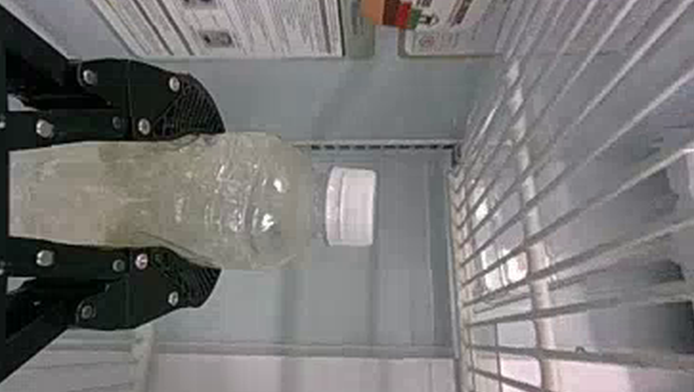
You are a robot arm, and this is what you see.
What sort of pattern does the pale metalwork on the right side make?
It makes a row of thin, evenly spaced bars crossed by a thicker bar.
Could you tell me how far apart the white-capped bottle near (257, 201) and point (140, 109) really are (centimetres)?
About 4.8 centimetres apart.
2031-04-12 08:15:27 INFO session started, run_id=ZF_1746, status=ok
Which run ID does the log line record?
The log line records the run ID ZF_1746.
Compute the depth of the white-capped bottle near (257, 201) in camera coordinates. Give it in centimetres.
The white-capped bottle near (257, 201) sits about 14.5 centimetres away.
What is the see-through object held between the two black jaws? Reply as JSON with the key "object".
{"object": "bottle"}
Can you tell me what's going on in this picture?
A black gripper is holding a clear, white-capped bottle on its side in the view, in front of a pale grey surface with wire racking on the right and printed labels at the top.
